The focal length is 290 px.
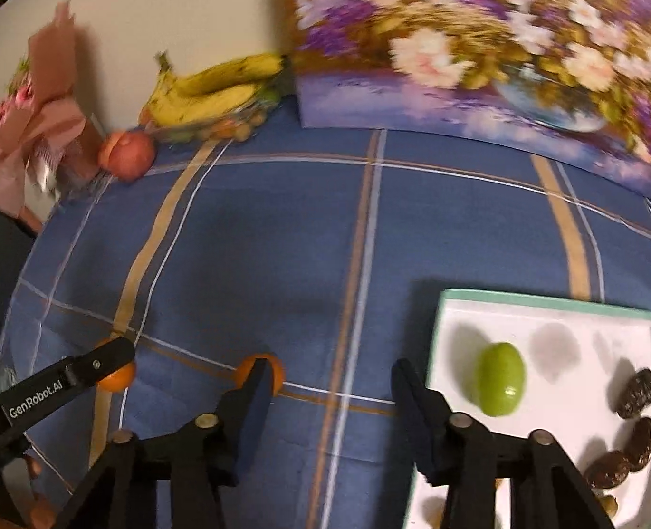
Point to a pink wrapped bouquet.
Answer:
[31,139]

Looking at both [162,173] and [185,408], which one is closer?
[185,408]

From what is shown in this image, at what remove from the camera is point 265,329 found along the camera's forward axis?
22.1 centimetres

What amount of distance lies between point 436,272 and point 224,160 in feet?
0.916

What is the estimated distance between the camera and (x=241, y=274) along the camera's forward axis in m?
0.248

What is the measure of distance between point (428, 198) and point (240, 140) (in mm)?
245

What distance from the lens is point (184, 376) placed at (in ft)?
0.688

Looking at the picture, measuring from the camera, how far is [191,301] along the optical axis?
0.796 ft

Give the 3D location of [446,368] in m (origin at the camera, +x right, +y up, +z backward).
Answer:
(0.086, -0.072, -0.185)

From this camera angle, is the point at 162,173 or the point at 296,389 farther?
the point at 162,173

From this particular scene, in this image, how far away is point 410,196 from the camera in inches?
10.33

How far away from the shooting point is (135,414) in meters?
0.196

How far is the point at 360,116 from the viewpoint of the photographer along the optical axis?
0.317m

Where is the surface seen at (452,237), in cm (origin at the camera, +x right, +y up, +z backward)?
(10.9, 2.5, -23.5)

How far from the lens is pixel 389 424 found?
0.574 ft

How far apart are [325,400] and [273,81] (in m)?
0.382

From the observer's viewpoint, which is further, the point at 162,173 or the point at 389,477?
the point at 162,173

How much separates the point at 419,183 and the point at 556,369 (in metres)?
0.211
